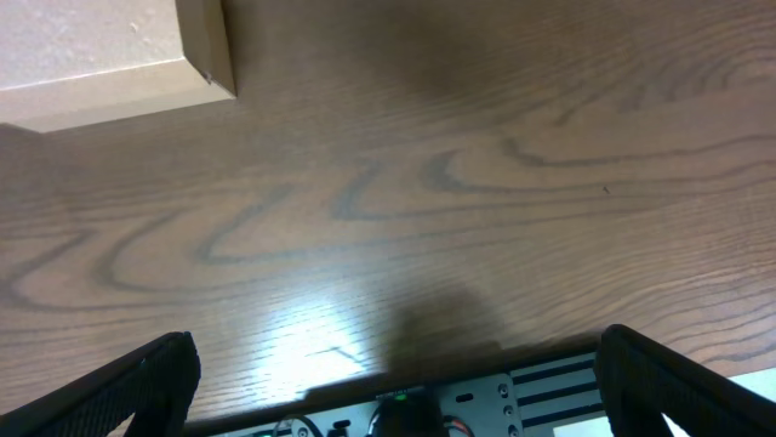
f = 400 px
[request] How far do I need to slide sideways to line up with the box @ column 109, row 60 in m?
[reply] 0.192 m to the left.
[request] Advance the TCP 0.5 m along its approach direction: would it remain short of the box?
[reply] Nope.
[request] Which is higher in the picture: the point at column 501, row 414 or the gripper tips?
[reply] The gripper tips.
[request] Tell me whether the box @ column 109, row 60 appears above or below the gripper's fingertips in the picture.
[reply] Above.
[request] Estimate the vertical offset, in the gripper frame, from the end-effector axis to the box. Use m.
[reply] 0.058 m up.
